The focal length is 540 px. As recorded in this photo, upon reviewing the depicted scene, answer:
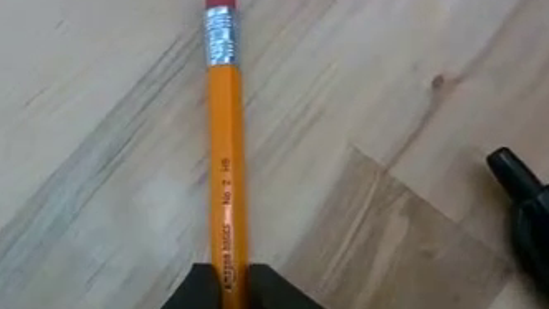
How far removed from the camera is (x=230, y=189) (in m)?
0.108

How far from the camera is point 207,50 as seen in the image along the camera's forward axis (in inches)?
4.59

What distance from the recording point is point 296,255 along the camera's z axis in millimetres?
109

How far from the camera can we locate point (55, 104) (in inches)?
4.47

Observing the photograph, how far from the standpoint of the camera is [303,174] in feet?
0.373

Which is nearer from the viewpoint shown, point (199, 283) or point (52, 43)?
point (199, 283)

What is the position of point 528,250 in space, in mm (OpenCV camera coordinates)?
(48, 19, 109)

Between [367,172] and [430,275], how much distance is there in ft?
0.078

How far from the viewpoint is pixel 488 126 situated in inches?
4.71

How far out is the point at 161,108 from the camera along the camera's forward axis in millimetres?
115

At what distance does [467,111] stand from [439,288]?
37mm

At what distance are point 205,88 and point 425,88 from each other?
47mm

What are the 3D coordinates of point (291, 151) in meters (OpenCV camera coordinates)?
(0.003, -0.001, 0.115)

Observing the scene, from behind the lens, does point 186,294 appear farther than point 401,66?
No

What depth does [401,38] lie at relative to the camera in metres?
0.123

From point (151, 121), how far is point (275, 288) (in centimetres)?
4.6

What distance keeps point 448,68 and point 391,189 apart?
0.029 meters

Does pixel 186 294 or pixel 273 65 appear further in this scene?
pixel 273 65

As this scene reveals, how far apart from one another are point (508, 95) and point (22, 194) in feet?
0.344

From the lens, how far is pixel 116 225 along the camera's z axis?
0.108 metres

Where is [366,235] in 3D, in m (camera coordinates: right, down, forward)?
(0.018, 0.017, 0.112)
